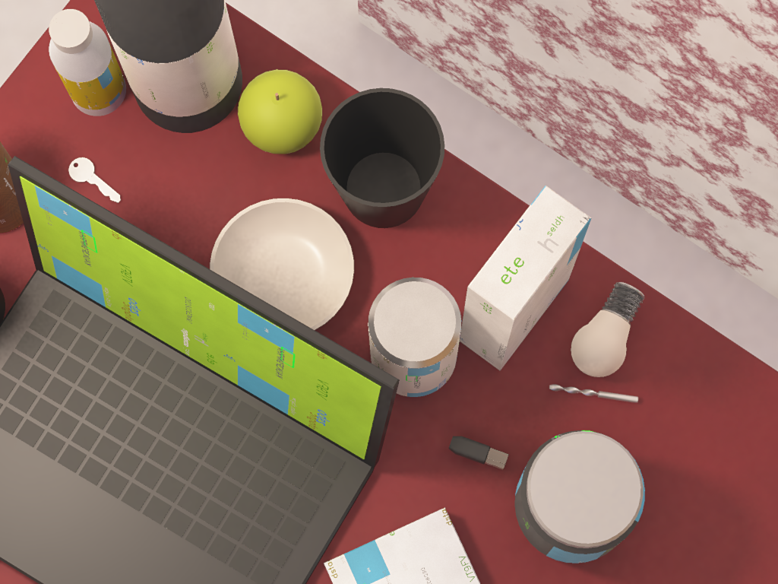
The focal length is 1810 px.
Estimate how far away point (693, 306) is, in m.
2.27
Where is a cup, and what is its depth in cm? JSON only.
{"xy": [382, 154], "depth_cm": 142.9}
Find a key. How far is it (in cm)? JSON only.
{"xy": [89, 176], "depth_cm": 142.7}
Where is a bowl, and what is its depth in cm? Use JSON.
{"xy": [287, 258], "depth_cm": 141.0}
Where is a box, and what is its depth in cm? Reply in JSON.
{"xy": [523, 277], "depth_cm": 122.6}
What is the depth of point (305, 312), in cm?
139.7
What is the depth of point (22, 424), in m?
1.37
